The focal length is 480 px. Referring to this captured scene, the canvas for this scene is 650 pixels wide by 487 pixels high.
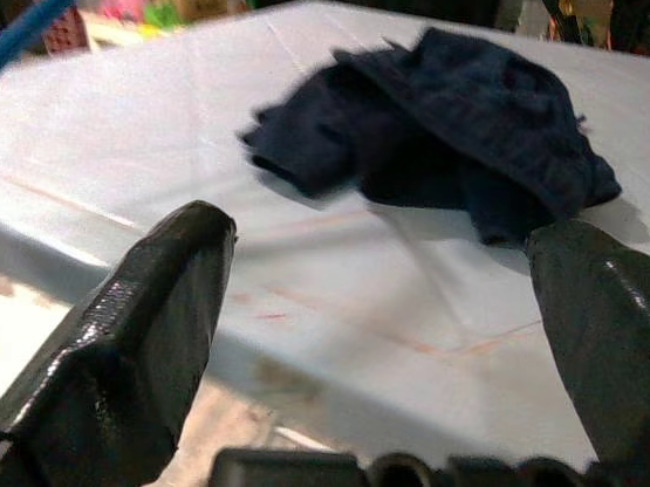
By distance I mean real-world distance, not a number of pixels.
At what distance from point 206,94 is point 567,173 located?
296mm

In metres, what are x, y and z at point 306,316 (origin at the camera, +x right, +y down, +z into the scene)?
(-0.008, 0.031, 0.202)

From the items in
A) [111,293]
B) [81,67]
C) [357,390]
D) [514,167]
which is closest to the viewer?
[111,293]

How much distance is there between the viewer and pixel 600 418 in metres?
0.07

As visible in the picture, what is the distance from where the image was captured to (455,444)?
0.16 metres

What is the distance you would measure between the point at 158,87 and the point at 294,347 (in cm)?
31.4

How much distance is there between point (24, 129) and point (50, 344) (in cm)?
32.2

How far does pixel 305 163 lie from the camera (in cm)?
27.6

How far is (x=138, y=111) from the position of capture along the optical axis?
36.1 centimetres

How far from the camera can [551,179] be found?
0.23 m

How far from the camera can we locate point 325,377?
178 millimetres

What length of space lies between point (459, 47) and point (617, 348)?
0.29 m

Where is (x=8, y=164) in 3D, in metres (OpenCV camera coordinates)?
(-0.185, -0.046, 0.281)

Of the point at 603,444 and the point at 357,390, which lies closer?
the point at 603,444

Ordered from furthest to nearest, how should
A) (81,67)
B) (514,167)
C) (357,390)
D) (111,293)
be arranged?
(81,67) → (514,167) → (357,390) → (111,293)

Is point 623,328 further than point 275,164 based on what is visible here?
No

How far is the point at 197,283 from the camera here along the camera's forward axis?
0.08m

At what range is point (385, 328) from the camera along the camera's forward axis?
0.659 feet

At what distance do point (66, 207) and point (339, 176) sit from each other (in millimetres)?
149

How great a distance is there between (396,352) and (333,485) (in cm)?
14.3

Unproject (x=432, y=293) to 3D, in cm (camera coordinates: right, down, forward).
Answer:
(5.0, 2.3, 22.1)

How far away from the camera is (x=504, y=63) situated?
29.2 centimetres

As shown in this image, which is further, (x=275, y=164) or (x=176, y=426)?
(x=275, y=164)
